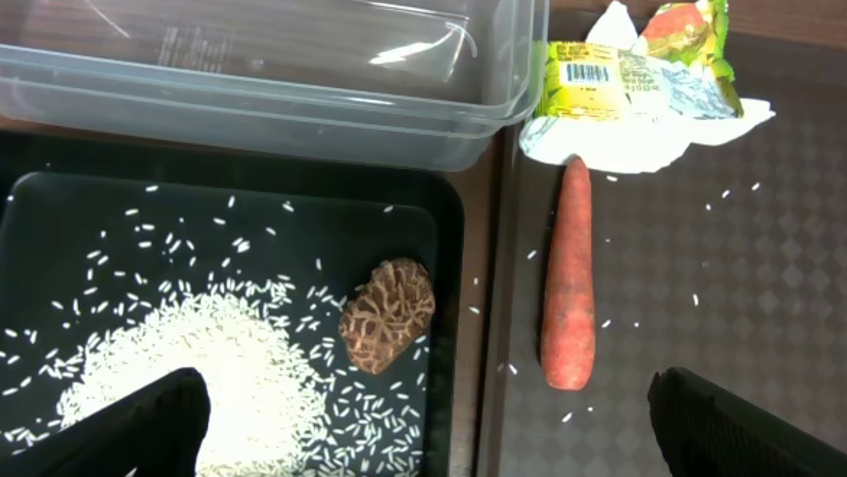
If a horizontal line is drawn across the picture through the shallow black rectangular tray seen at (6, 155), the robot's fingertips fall below it.
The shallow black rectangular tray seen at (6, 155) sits 11.4 inches from the gripper's fingertips.
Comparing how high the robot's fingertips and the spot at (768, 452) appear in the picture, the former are higher.
